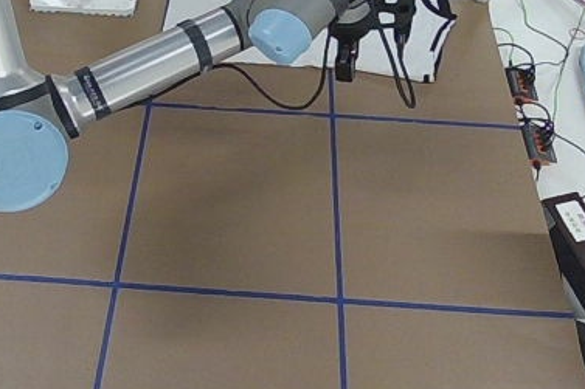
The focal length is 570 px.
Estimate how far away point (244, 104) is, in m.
1.26
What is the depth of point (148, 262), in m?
1.05
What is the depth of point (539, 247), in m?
1.06
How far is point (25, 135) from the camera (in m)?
0.60
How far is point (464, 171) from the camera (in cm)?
116.0
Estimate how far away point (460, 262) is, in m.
1.05
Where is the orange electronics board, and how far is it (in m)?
(523, 86), 1.380 m
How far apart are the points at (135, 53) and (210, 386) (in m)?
0.55
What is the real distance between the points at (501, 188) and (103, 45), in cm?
91.9
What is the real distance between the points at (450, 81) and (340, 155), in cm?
33.7
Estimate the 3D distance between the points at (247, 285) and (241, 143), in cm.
30.5
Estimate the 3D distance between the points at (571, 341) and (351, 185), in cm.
44.9
